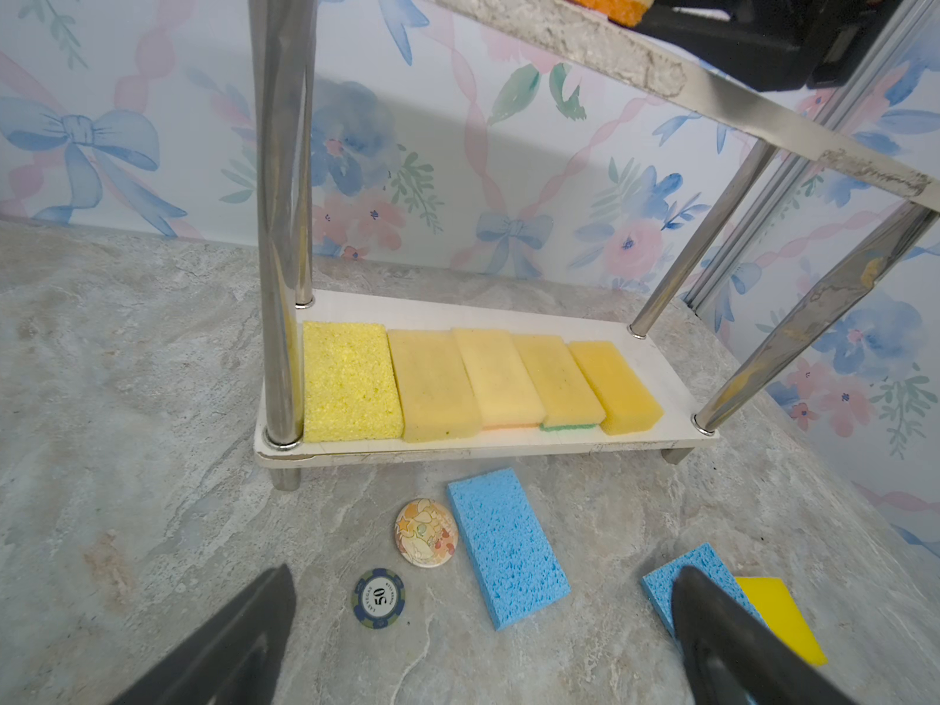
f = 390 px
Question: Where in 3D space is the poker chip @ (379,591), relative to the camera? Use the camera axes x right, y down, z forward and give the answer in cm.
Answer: -8.0, 16.8, 31.1

